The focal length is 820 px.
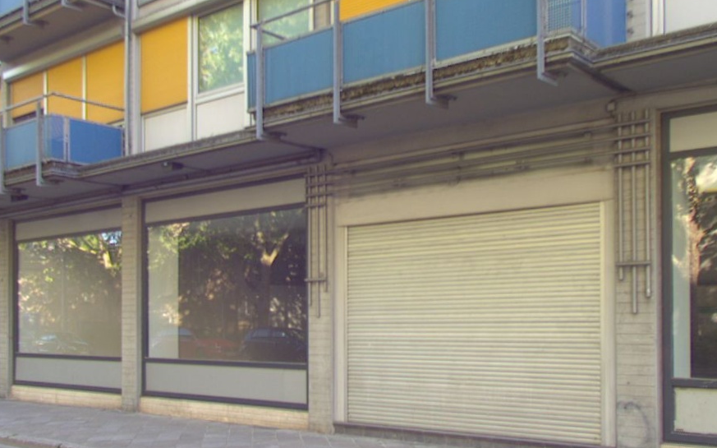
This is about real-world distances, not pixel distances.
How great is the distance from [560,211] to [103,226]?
7993 mm

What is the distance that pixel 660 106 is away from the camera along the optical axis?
27.0 ft

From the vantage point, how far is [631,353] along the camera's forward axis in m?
8.09

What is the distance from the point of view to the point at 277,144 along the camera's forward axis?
10236 millimetres

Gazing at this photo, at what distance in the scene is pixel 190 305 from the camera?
18.8 metres

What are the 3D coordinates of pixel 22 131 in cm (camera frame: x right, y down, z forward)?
(-523, -141, 1258)

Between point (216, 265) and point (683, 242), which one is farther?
point (216, 265)

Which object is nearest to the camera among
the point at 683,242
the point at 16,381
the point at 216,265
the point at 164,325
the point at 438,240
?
the point at 683,242

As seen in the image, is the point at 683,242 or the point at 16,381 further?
the point at 16,381

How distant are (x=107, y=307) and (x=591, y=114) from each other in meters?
11.7

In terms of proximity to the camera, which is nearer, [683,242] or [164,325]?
[683,242]

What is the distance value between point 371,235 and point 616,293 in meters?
3.09

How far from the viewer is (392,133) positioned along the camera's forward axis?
979 centimetres

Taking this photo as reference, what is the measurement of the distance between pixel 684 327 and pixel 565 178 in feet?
6.09

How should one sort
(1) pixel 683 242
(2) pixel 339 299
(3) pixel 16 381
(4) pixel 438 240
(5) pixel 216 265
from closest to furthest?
(1) pixel 683 242
(4) pixel 438 240
(2) pixel 339 299
(3) pixel 16 381
(5) pixel 216 265

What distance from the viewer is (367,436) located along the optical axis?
9.90 meters

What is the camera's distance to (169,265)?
524 inches

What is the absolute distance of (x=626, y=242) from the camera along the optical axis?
8233mm

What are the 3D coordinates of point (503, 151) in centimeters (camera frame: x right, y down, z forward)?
(156, -75, 925)

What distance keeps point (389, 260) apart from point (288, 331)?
12.0 metres

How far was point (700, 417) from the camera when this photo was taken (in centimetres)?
777

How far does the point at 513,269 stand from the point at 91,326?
10.6 metres

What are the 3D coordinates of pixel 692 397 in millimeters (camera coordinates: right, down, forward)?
(3118, 1590, 7837)
